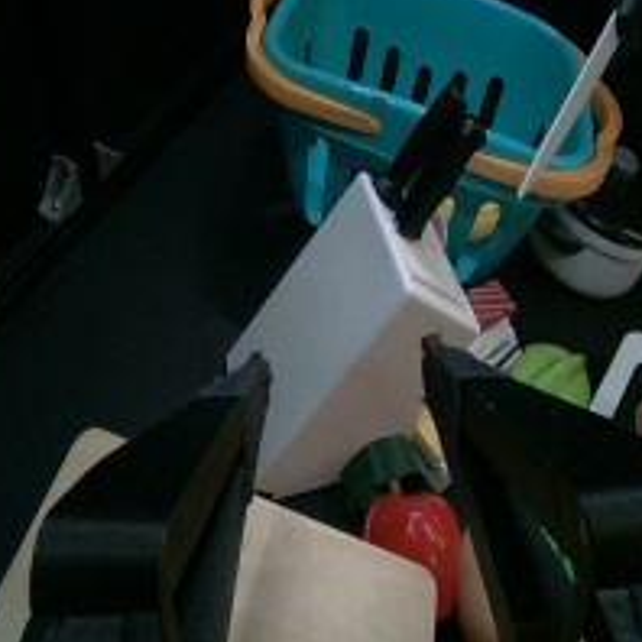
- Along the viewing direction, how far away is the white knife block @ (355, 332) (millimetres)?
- 258 mm.
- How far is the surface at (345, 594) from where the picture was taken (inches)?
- 7.5 in.
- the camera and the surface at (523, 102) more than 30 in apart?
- No.
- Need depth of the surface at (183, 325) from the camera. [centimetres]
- 38.1 cm.
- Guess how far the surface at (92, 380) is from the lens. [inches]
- 13.7 in.
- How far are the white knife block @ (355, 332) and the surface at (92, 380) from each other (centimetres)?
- 19.6 cm.
